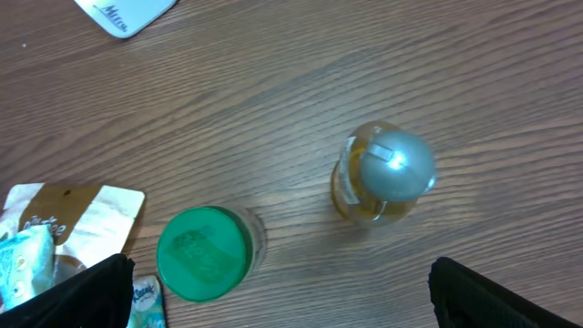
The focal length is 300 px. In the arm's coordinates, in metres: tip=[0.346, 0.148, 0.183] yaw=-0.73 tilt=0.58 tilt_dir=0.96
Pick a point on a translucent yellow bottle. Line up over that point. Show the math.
Translucent yellow bottle: pixel (383, 174)
Going straight down, the gripper lands at: (305, 228)
Gap right in the image ~ 0.037 m
Gap up in the image ~ 0.033 m
Image right, in the arm's axes = (cos(yaw), sin(yaw)) = (cos(-0.73), sin(-0.73)) = (0.745, -0.667)
Image up, in the arm's axes = (-sin(yaw), cos(yaw)) = (0.667, 0.745)
Move = gap right * image right + gap up * image up = 0.037 * (0.745, -0.667) + 0.033 * (0.667, 0.745) = (0.050, 0.000) m
Goal = tip + move = (0.346, 0.148) + (0.050, 0.000) = (0.396, 0.148) m
Length of the move = sqrt(0.050**2 + 0.000**2) = 0.050 m
Already lined up (within 0.02 m)? 0.050 >= 0.02, so no
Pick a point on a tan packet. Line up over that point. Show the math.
Tan packet: pixel (87, 213)
Going straight down, the gripper lands at: (305, 228)
Gap right in the image ~ -0.203 m
Gap up in the image ~ 0.012 m
Image right, in the arm's axes = (cos(yaw), sin(yaw)) = (cos(-0.73), sin(-0.73)) = (0.745, -0.667)
Image up, in the arm's axes = (-sin(yaw), cos(yaw)) = (0.667, 0.745)
Move = gap right * image right + gap up * image up = -0.203 * (0.745, -0.667) + 0.012 * (0.667, 0.745) = (-0.143, 0.144) m
Goal = tip + move = (0.346, 0.148) + (-0.143, 0.144) = (0.203, 0.292) m
Length of the move = sqrt((-0.143)**2 + 0.144**2) = 0.203 m
Already lined up (within 0.02 m)? 0.203 >= 0.02, so no
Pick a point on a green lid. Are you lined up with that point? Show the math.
Green lid: pixel (205, 245)
Going straight down, the gripper lands at: (305, 228)
Gap right in the image ~ -0.067 m
Gap up in the image ~ -0.006 m
Image right, in the arm's axes = (cos(yaw), sin(yaw)) = (cos(-0.73), sin(-0.73)) = (0.745, -0.667)
Image up, in the arm's axes = (-sin(yaw), cos(yaw)) = (0.667, 0.745)
Move = gap right * image right + gap up * image up = -0.067 * (0.745, -0.667) + (-0.006) * (0.667, 0.745) = (-0.054, 0.040) m
Goal = tip + move = (0.346, 0.148) + (-0.054, 0.040) = (0.292, 0.188) m
Length of the move = sqrt((-0.054)**2 + 0.040**2) = 0.067 m
Lined up (within 0.02 m)? 0.067 >= 0.02, so no
